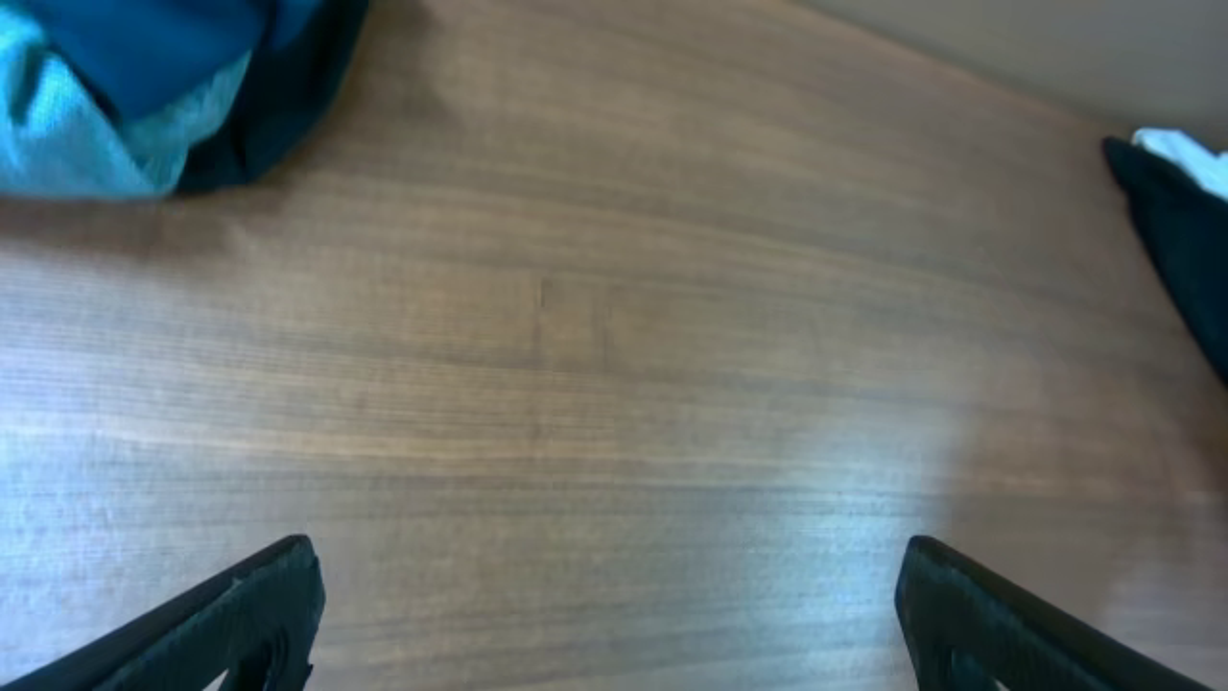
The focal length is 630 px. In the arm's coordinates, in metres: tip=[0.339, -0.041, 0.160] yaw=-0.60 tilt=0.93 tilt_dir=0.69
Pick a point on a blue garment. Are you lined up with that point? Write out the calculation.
Blue garment: pixel (73, 156)
Going straight down, the gripper lands at: (452, 600)
Gap right in the image ≈ -0.142 m
Gap up in the image ≈ 0.124 m
Image right, in the arm's axes = (cos(yaw), sin(yaw)) = (cos(-0.60), sin(-0.60)) = (0.825, -0.565)
Image up, in the arm's axes = (-sin(yaw), cos(yaw)) = (0.565, 0.825)
Move = gap right * image right + gap up * image up = -0.142 * (0.825, -0.565) + 0.124 * (0.565, 0.825) = (-0.047, 0.183) m
Goal = tip + move = (0.339, -0.041) + (-0.047, 0.183) = (0.292, 0.142) m
Length of the move = sqrt((-0.047)^2 + 0.183^2) = 0.189 m
Lined up (within 0.02 m)? 0.189 >= 0.02, so no
